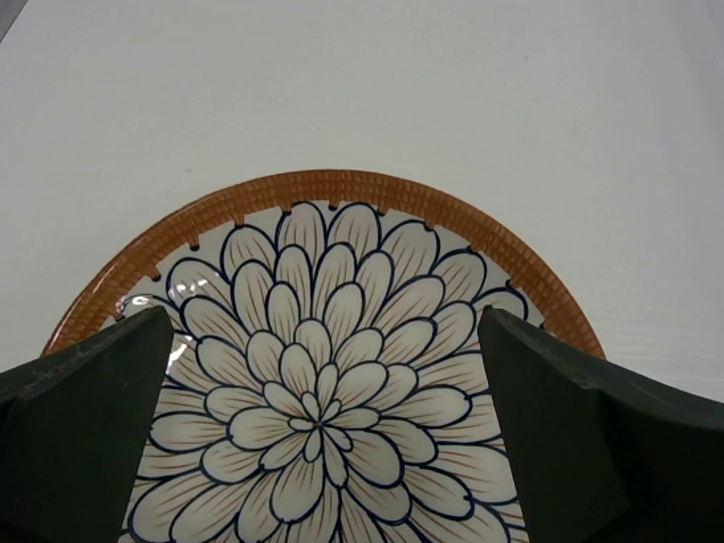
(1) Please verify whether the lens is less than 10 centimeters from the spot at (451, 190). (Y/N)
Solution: N
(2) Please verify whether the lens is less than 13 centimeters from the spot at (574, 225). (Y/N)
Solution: N
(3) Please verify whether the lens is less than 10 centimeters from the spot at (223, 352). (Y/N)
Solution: N
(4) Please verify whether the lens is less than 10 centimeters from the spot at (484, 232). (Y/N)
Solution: N
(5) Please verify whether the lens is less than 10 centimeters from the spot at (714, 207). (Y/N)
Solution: N
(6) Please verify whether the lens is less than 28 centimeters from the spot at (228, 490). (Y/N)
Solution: Y
